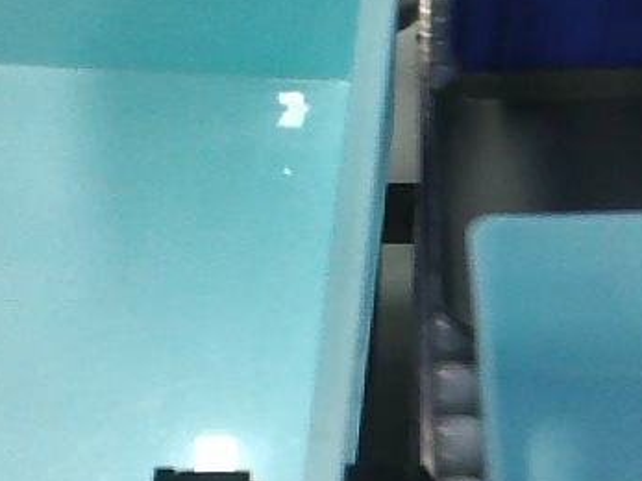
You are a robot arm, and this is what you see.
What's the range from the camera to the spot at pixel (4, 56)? 22.6 centimeters
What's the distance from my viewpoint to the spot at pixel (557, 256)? 33.9 centimeters
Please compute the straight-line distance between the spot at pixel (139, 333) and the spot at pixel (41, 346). 2.2 centimeters
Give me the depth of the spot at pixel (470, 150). 60.6 centimeters
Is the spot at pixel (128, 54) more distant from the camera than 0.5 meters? no
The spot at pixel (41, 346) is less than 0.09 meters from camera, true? no
